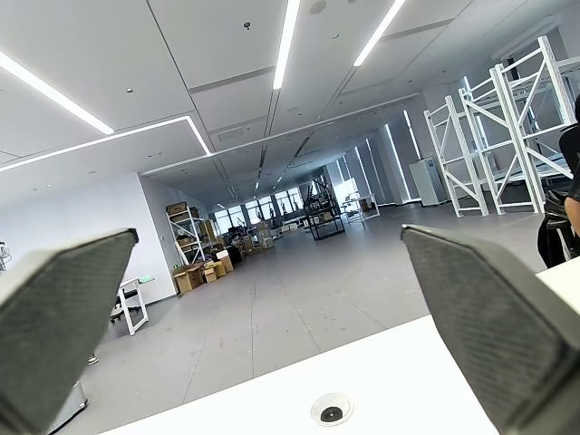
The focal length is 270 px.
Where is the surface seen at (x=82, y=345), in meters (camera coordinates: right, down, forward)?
(-0.051, 0.029, 0.068)

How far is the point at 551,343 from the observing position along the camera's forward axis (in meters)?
0.046

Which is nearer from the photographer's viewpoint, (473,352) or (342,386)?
(473,352)

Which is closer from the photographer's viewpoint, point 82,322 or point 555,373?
point 555,373

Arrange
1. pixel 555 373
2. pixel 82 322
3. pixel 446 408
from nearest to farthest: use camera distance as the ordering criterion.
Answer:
pixel 555 373, pixel 82 322, pixel 446 408

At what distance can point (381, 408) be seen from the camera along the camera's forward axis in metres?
0.375

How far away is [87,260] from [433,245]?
9.2 centimetres

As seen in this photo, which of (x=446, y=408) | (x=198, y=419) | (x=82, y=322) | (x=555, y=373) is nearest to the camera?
(x=555, y=373)

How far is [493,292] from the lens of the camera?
5.8 cm

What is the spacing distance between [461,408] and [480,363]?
37.2 cm

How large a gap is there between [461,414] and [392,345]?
0.668ft

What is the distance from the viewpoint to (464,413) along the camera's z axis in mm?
326

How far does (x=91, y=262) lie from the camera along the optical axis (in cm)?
7.1

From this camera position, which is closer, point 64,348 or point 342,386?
point 64,348

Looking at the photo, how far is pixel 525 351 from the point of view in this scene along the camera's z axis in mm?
51

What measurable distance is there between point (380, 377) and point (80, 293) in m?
0.482

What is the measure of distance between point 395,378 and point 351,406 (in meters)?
0.088

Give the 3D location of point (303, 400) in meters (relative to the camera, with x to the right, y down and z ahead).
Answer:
(0.023, 0.274, 0.442)

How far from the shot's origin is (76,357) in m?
0.066

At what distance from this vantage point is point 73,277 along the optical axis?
65 mm

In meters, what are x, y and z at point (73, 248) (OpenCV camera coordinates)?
(-0.051, 0.005, 0.065)

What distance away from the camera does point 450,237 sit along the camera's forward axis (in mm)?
71
